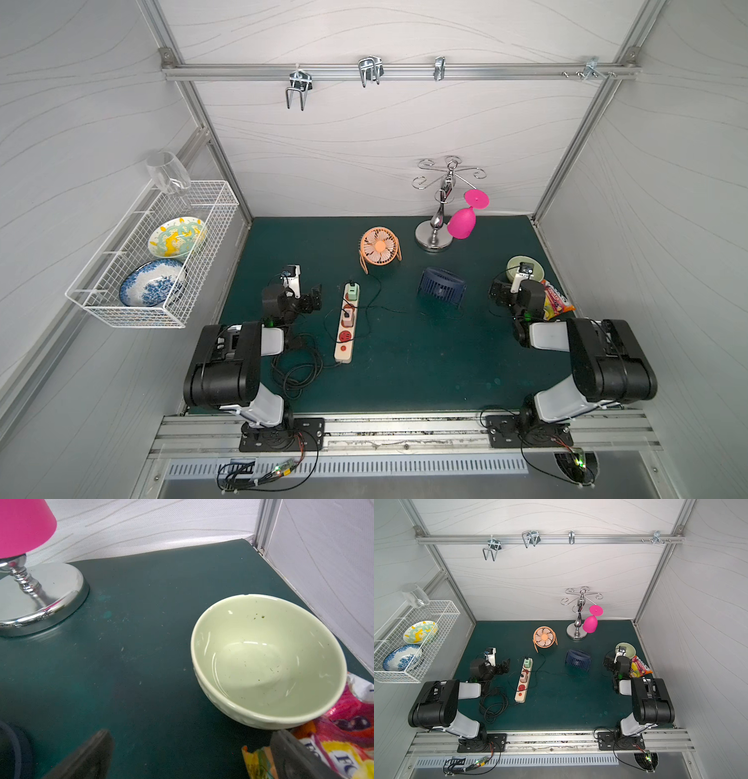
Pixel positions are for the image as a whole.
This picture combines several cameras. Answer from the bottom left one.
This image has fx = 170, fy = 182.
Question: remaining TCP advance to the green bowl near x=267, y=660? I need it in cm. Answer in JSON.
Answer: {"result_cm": 9}

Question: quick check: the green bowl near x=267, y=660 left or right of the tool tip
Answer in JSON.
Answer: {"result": "right"}

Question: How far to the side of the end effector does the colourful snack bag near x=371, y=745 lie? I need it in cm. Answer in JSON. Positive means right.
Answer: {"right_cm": 11}

